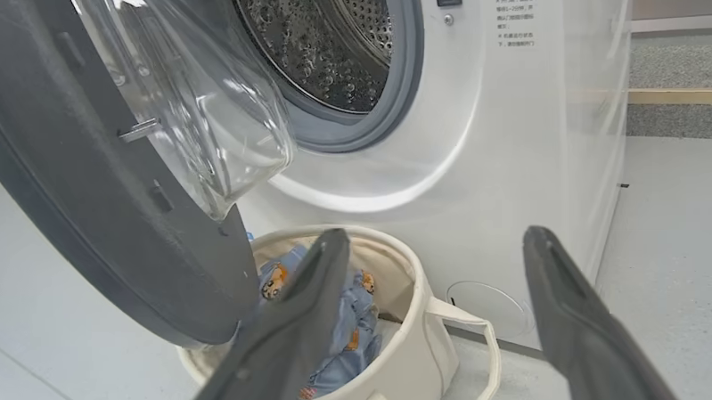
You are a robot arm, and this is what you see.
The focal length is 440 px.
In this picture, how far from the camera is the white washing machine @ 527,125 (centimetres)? Approximately 37.5 centimetres.
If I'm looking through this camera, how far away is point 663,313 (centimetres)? Approximately 56.7 centimetres.
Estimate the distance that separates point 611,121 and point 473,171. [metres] Approximately 0.292 metres.
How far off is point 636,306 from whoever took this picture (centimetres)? Approximately 59.0 centimetres.
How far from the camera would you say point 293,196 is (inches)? Approximately 25.8 inches.
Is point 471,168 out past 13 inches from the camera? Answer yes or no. Yes.
